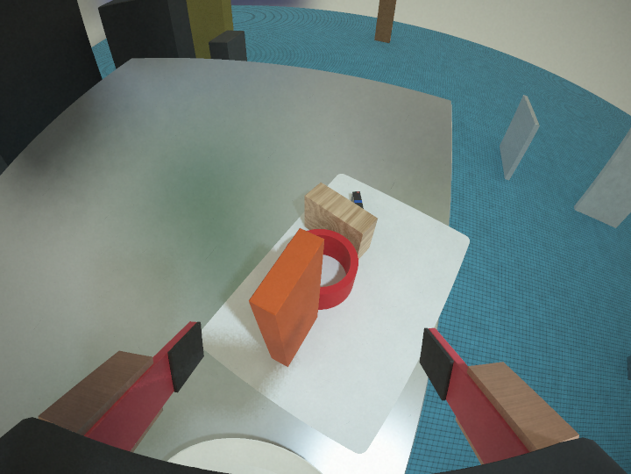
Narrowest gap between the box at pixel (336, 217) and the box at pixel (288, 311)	3.9 inches
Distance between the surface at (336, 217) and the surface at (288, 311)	7.4 inches
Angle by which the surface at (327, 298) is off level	90 degrees
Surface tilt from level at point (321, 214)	90 degrees
